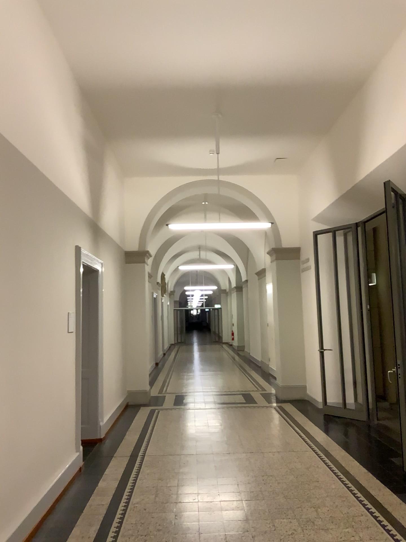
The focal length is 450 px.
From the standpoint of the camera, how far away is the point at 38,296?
3820 millimetres

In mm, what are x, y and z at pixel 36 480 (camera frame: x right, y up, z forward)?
(-1352, -1751, 3660)

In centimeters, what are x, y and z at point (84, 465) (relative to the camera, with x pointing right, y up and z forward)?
(-127, -217, 488)

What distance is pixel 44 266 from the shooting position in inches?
158

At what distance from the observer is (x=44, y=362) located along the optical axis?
3945 millimetres

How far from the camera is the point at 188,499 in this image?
13.2 ft

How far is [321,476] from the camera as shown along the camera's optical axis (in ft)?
14.7

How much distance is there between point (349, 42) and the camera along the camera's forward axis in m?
4.85

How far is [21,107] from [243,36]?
2.50 metres

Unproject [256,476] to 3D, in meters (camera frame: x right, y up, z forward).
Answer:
(0.54, -2.12, 4.52)

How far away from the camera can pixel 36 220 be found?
384 centimetres

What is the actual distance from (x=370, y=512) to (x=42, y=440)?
280 cm

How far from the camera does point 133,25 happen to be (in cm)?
443

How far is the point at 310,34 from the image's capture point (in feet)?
15.3
